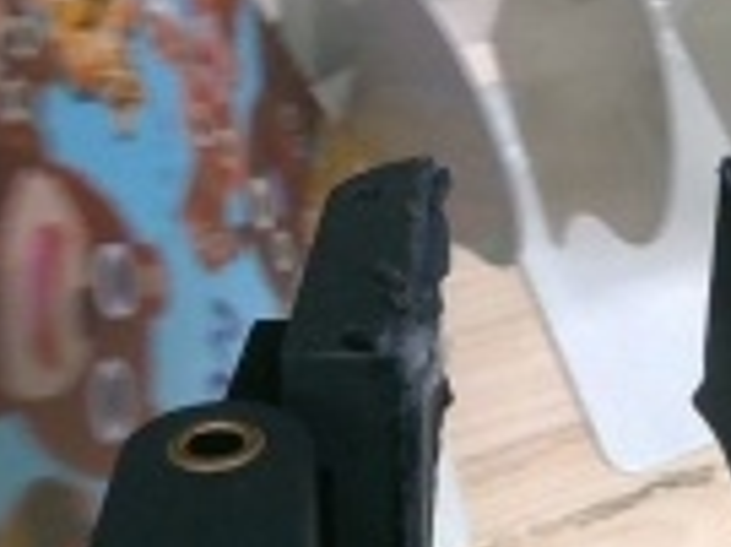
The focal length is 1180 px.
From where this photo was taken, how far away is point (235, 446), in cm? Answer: The range from the camera to point (235, 446) is 7.3 centimetres.
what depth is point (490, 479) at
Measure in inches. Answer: Along the camera's viewing axis, point (490, 479) is 14.2 inches out.
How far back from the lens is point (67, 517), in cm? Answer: Looking through the camera, point (67, 517) is about 15.2 centimetres away.
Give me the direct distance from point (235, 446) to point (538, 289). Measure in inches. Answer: The distance separating point (235, 446) and point (538, 289) is roughly 12.3 inches.
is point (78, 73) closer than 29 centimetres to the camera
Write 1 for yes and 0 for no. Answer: 1
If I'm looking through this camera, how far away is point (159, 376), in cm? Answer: Point (159, 376) has a depth from the camera of 19.3 centimetres.
